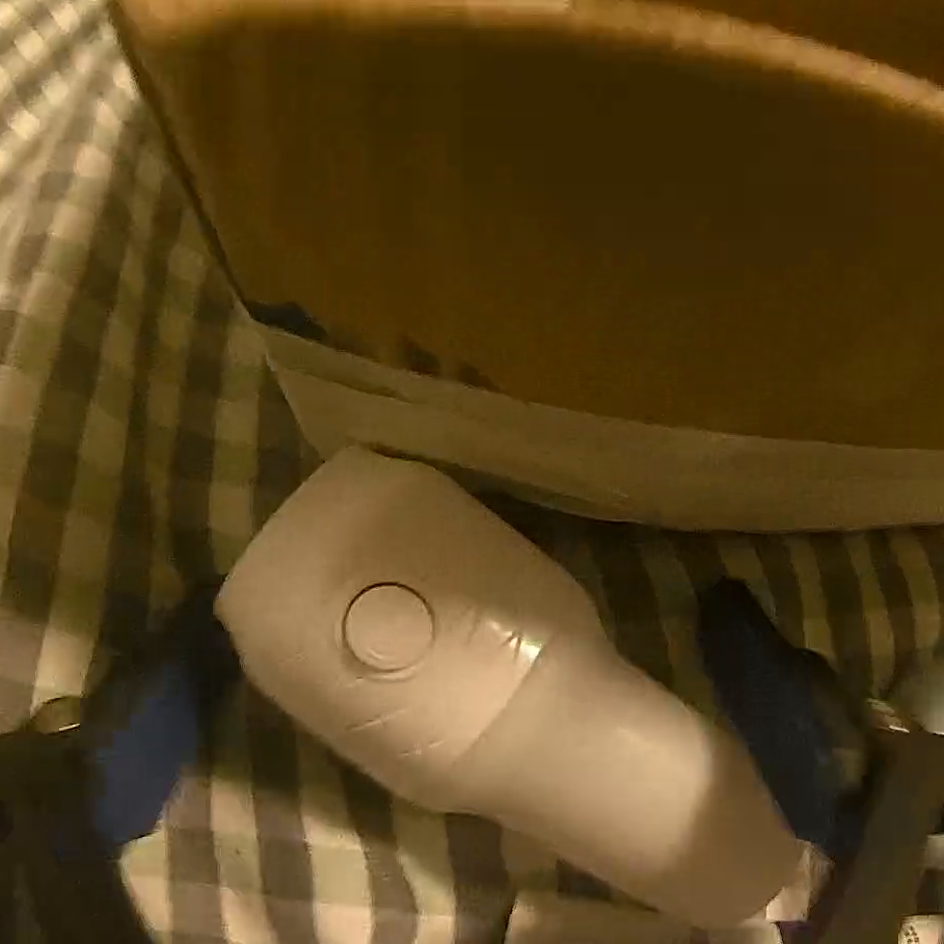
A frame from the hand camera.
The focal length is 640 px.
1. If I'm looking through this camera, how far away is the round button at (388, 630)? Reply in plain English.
Estimated at 7.4 centimeters.
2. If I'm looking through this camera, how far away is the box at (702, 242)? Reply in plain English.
Estimated at 5.0 centimeters.
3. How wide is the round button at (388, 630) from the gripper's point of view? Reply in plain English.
About 1.1 centimeters, judging by the image.
